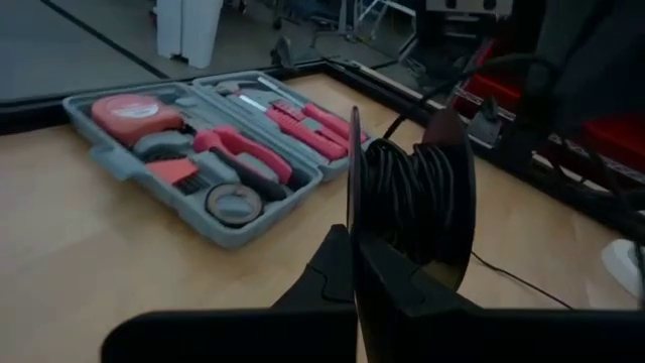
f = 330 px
Which is nearer to the camera, would you say: the spot at pixel (20, 113) or the small round black reel at pixel (412, 202)? Answer in a sentence.
Answer: The small round black reel at pixel (412, 202) sits closer.
Which object, the spot at pixel (32, 129) or the spot at pixel (247, 236), has more distance to the camera? Answer in a sentence.
Answer: The spot at pixel (32, 129) is farther.
Range to the spot at pixel (218, 196), in cm? Answer in a sentence.
Answer: The depth is 24.6 centimeters.
What distance separates the spot at pixel (185, 116) from the camera, in cm? Answer in a sentence.
Answer: The spot at pixel (185, 116) sits about 31.8 centimeters away.
I'm trying to figure out if the spot at pixel (511, 146) or the spot at pixel (46, 98) is closer to the camera. Which? Answer in a sentence.
Answer: It looks like the spot at pixel (46, 98) is nearer.
